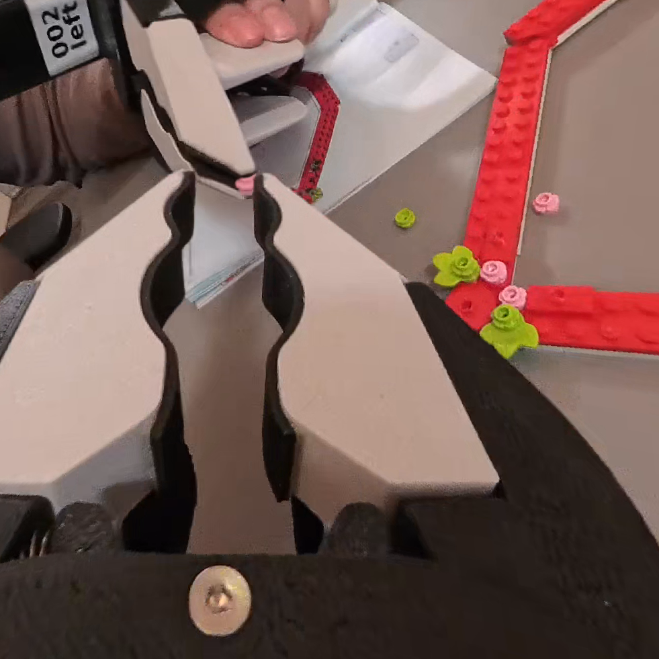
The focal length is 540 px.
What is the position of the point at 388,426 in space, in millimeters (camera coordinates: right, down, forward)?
(7, 11, 77)

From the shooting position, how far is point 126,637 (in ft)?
0.17

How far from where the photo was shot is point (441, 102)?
0.24 meters

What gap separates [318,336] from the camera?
87 millimetres

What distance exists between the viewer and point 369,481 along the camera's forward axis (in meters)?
0.07

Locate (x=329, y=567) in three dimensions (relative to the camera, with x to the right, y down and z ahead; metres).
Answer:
(-0.001, 0.022, 0.059)

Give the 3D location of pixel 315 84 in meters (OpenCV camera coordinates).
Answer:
(-0.009, -0.144, 0.298)

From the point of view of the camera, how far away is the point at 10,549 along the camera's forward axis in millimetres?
58

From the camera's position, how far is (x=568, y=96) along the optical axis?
0.21 meters

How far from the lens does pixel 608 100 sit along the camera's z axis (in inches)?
7.88

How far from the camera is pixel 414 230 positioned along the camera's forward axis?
0.718ft

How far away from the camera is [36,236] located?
0.44 m
